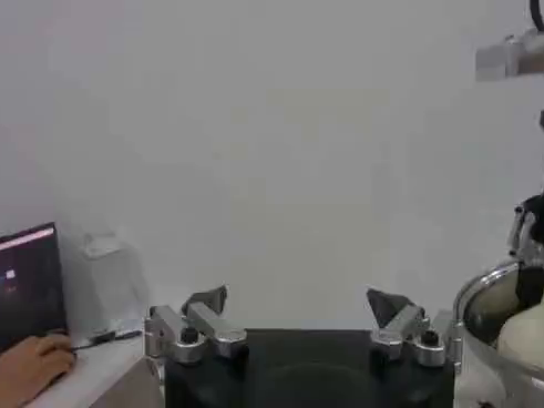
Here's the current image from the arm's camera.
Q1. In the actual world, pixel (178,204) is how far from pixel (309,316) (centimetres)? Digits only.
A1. 34.6

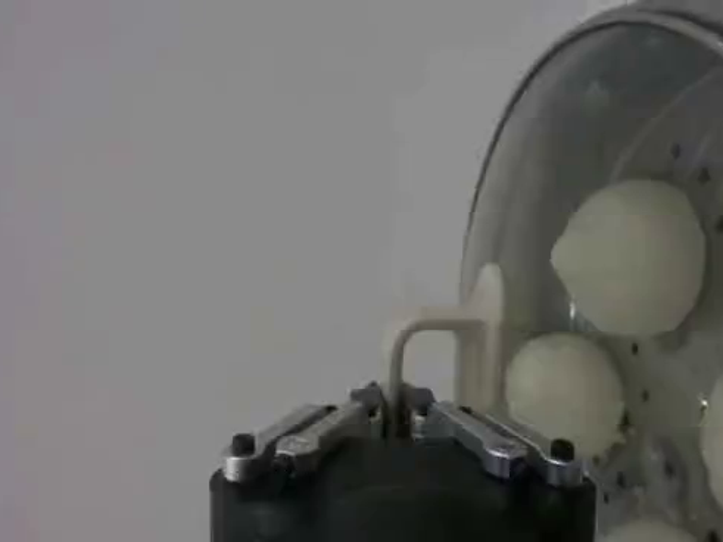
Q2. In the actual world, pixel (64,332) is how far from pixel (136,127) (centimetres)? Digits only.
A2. 22.6

